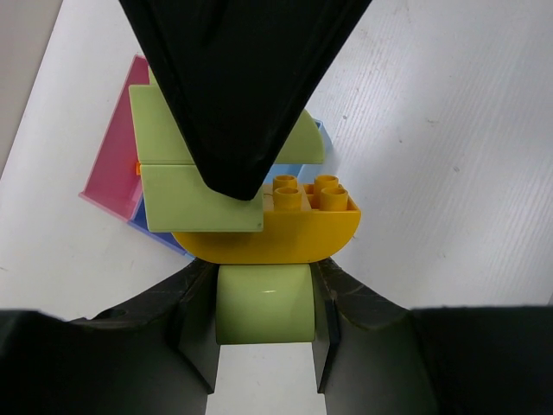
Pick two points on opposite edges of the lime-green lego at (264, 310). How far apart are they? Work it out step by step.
True size ≈ 2.4 cm
Edges: (264, 264), (265, 342)
Apparent size = sqrt((265 - 264)^2 + (342 - 264)^2) = 78 px
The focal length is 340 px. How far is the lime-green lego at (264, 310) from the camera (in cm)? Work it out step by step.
Depth = focal length * true size / apparent size = 340 * 2.4 / 78 = 10.5 cm
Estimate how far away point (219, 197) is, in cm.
9.0
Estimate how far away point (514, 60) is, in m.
0.32
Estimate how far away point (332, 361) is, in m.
0.07
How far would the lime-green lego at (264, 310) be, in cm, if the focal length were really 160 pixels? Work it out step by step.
Depth = focal length * true size / apparent size = 160 * 2.4 / 78 = 4.9 cm
